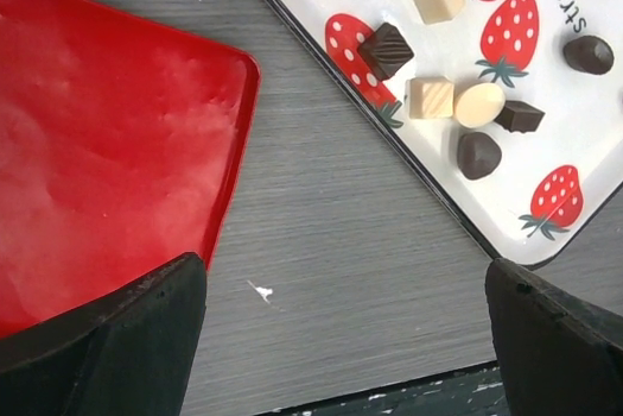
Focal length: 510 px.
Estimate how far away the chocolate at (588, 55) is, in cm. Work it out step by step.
Physical span ~ 3.2 cm
Endpoints: (564, 55), (612, 55)
Apparent span = 612 - 564 = 48 px
Distance from the camera = focal length * physical span / apparent span = 510 * 3.2 / 48 = 34.0 cm
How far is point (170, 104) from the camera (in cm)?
29.3
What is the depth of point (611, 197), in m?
0.412
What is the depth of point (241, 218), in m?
0.330
